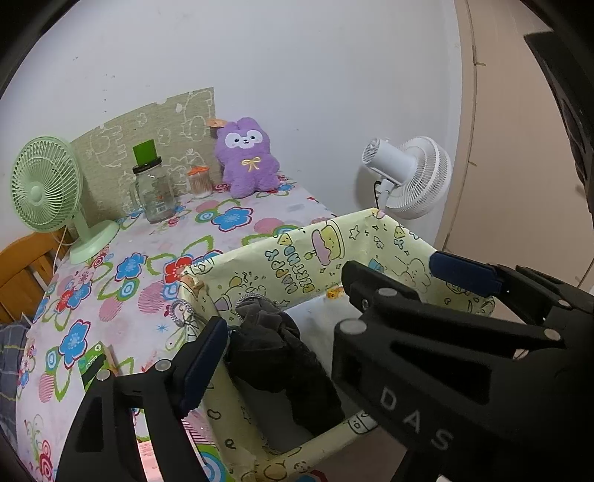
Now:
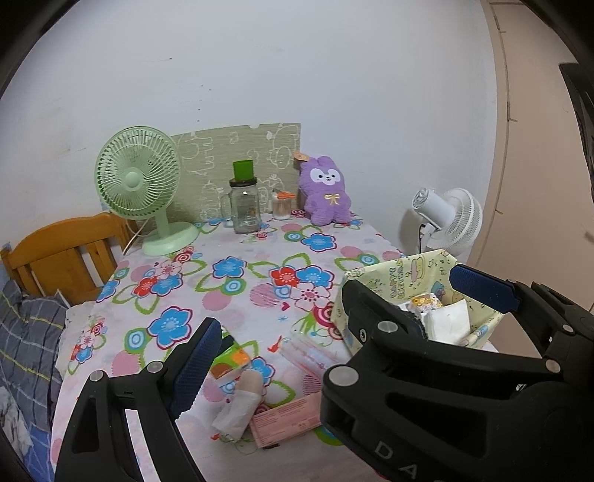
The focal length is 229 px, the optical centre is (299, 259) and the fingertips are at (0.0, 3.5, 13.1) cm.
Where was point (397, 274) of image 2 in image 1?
[285, 258]
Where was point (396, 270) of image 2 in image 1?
[281, 252]
